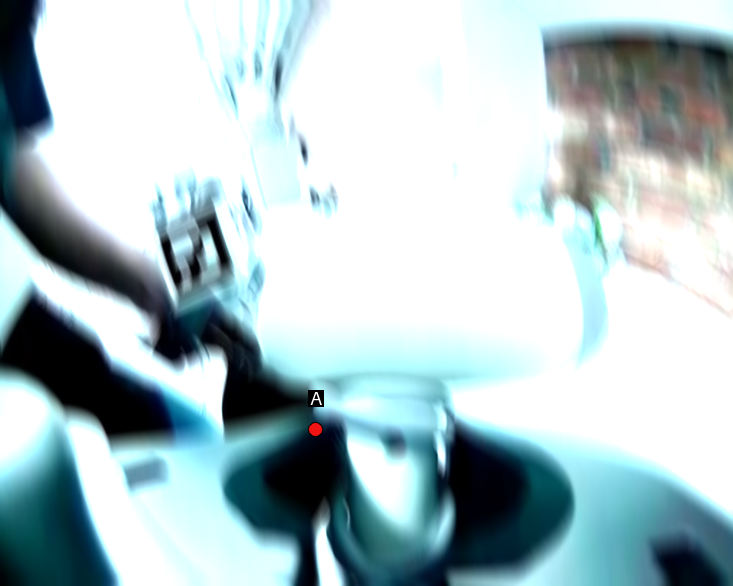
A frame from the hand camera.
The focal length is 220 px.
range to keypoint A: 54 mm
